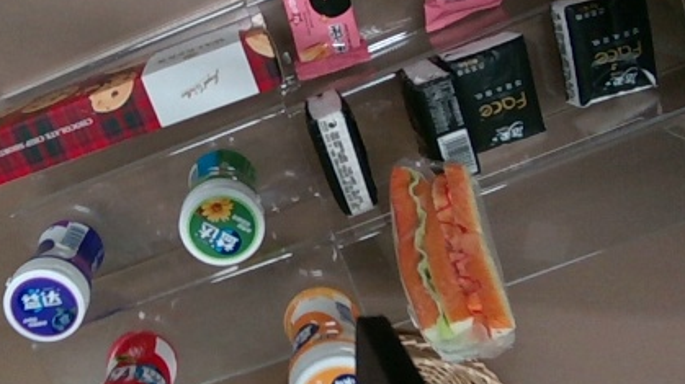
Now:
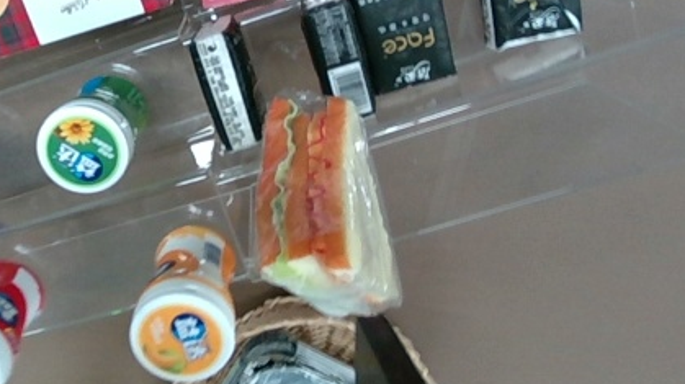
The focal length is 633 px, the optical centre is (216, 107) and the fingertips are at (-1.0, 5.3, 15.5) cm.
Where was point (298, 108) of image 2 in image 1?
[419, 176]
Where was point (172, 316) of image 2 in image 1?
[332, 378]
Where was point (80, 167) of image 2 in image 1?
[220, 242]
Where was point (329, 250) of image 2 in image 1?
[487, 311]
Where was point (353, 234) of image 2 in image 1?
[503, 295]
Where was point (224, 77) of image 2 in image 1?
[343, 150]
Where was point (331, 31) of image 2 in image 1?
[440, 103]
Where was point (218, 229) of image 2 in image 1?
[342, 288]
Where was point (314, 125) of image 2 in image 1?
[437, 191]
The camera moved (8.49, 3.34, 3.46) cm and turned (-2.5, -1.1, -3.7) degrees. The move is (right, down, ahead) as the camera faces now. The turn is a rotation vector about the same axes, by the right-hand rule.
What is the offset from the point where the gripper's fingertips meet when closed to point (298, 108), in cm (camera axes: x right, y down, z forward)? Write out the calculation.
Match in image 1: (419, 176)
Lens distortion: small
Corrected for the turn = (419, 176) rotated by (2.5, 1.1, 3.7) degrees = (428, 162)
Shift in x = 428 − 298 = 130 px
Pixels from centre = 428 − 216 = 212 px
Depth = (focal length × move right − pixels from centre × move ahead) / shift = (633 × 8.49 − 212 × 3.46) / 130 = (5374.17 − 733.52) / 130 = 4640.65 / 130 = 35.7 cm
Right of the camera = (x − centre x) × depth / focal length = (298 − 216) × 35.7 / 633 = 4.6 cm
Down from the camera = (y − centre y) × depth / focal length = (108 − 107) × 35.7 / 633 = 0.1 cm
From the fingertips = (right, down, depth) − fingertips = (4.6, 0.1, 35.7) − (-1.0, 5.3, 15.5) = (5.6, -5.2, 20.2) cm
Would closing now pinch that exact spot? no
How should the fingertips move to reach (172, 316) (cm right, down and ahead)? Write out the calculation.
Match in image 1: (332, 378)
Lens distortion: small
Corrected for the turn = (332, 378) rotated by (2.5, 1.1, 3.7) degrees = (326, 354)
Shift in x = 326 − 172 = 154 px
Pixels from centre = 326 − 216 = 110 px
Depth = (focal length × move right − pixels from centre × move ahead) / shift = (633 × 8.49 − 110 × 3.46) / 154 = (5374.17 − 380.6) / 154 = 4993.57 / 154 = 32.4 cm
Right of the camera = (x − centre x) × depth / focal length = (172 − 216) × 32.4 / 633 = -2.3 cm
Down from the camera = (y − centre y) × depth / focal length = (316 − 107) × 32.4 / 633 = 10.7 cm
From the fingertips = (right, down, depth) − fingertips = (-2.3, 10.7, 32.4) − (-1.0, 5.3, 15.5) = (-1.3, 5.4, 16.9) cm
Would closing now pinch that exact spot? no
